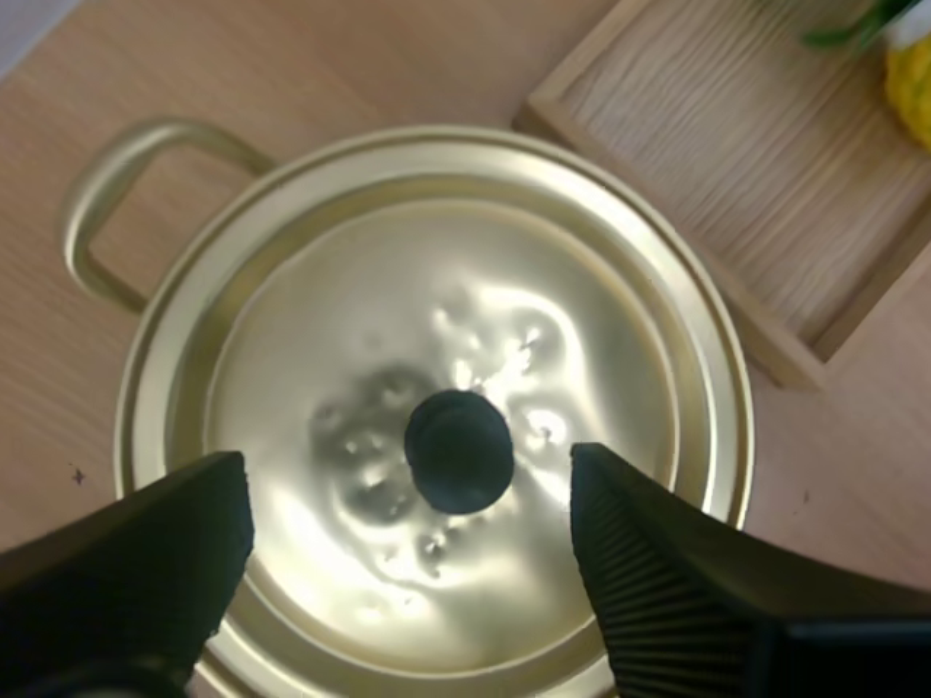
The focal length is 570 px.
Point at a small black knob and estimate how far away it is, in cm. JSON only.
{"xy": [457, 436], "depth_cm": 12.3}
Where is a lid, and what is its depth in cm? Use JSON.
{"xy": [399, 268], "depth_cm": 14.8}
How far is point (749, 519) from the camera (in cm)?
23.8
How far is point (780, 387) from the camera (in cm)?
23.9
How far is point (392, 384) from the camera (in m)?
0.145
